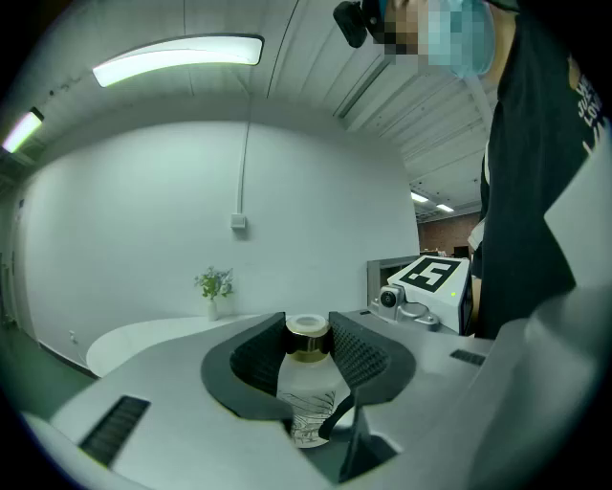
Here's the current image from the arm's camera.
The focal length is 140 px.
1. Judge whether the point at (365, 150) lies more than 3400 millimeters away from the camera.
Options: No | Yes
No
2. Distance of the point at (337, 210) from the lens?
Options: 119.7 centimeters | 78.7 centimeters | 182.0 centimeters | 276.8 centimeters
119.7 centimeters
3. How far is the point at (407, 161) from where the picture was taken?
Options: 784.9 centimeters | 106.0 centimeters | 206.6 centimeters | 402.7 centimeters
206.6 centimeters
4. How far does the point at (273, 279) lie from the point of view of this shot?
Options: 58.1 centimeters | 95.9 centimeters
95.9 centimeters
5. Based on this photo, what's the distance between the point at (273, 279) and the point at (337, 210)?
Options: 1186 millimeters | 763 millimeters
763 millimeters
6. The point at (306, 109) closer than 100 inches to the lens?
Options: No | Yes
Yes
